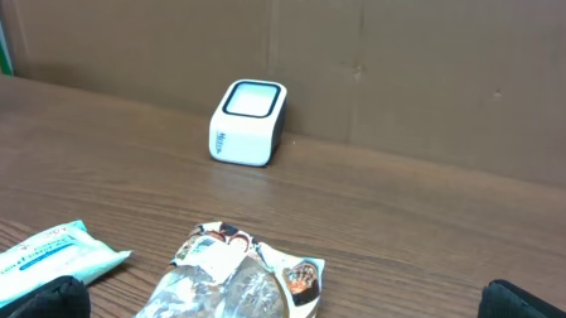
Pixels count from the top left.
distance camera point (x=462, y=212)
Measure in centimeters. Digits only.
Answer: 48.4
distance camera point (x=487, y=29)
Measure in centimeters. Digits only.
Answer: 51.3
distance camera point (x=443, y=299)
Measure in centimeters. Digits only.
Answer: 35.6
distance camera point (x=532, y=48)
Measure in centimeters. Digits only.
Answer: 50.0
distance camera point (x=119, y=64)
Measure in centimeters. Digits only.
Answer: 80.9
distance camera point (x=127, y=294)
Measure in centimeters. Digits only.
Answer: 34.7
